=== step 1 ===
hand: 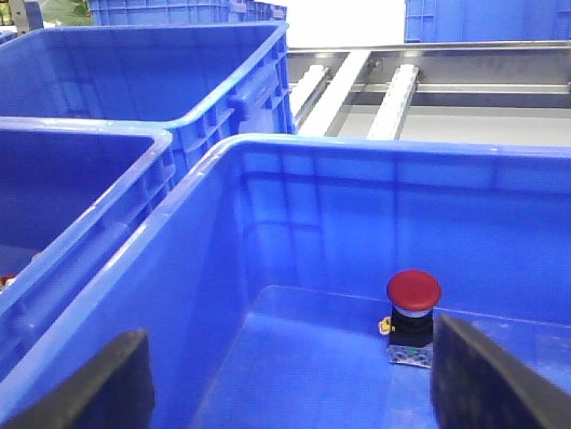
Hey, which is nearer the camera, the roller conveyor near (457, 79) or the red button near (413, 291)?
The red button, by the look of it.
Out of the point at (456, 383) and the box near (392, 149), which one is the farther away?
The box near (392, 149) is the farther one.
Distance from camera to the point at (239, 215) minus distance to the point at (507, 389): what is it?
Roughly 35.7 cm farther from the camera.
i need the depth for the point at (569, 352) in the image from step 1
Its depth is about 39.9 cm.
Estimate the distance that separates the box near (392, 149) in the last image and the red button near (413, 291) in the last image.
10.2 cm
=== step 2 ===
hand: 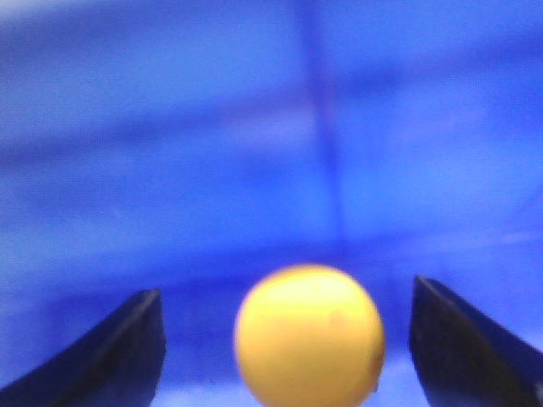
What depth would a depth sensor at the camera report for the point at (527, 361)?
7.6 cm or so.
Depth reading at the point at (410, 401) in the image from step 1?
Maybe 38.6 cm.
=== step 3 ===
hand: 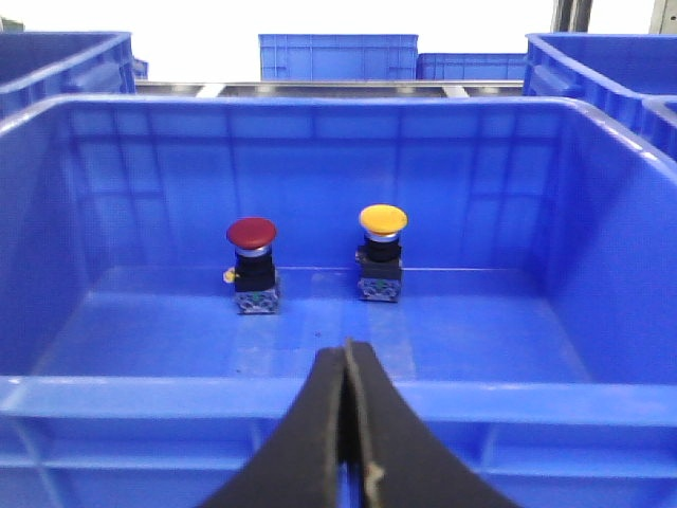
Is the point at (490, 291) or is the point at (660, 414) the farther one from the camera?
The point at (490, 291) is deeper.
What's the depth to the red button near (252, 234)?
39.1 cm from the camera.
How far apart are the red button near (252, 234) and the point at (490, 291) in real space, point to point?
The distance is about 20.7 cm.
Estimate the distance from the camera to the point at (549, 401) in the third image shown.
About 14.3 cm from the camera.
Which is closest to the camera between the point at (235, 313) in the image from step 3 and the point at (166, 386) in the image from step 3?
The point at (166, 386) in the image from step 3 is closer.
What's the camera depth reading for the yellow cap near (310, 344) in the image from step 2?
Its depth is about 10.9 cm.
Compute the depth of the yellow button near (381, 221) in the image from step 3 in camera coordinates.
40.1 cm, roughly.
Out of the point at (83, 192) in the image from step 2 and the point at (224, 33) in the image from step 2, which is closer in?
That's the point at (224, 33) in the image from step 2.
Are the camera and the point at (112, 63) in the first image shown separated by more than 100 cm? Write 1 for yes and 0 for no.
0
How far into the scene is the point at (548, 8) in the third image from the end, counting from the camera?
106.0 cm.
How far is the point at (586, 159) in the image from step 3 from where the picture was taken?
Depth: 37.0 cm.
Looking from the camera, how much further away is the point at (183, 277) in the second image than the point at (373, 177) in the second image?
6.5 cm behind.
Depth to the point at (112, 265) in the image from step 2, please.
Around 15.0 cm.
